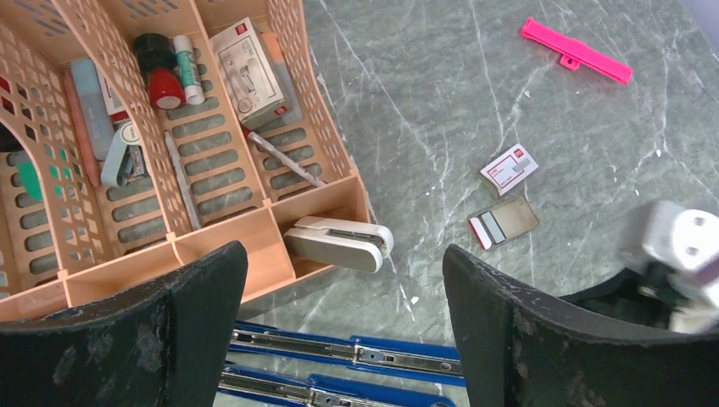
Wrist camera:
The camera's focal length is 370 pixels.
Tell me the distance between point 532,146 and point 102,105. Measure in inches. 19.8 inches.
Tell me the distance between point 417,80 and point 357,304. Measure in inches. 11.4 inches.
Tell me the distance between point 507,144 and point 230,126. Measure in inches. 13.3 inches.
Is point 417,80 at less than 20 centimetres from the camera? No.
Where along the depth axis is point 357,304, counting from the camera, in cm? 38.0 centimetres.
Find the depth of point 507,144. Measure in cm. 46.0 centimetres.
